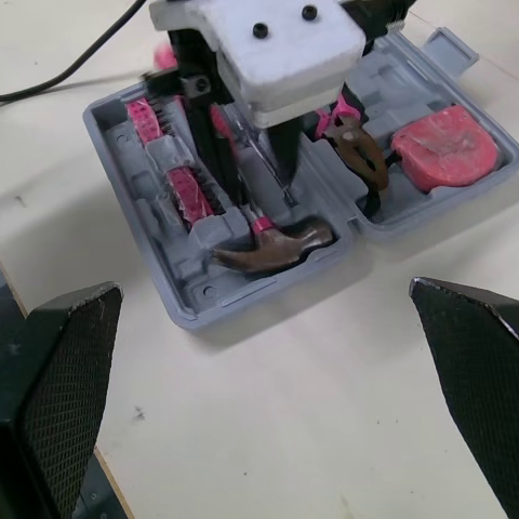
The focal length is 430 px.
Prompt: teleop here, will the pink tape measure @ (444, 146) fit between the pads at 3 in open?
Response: Yes.

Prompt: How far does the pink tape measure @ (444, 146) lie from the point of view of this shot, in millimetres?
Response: 272

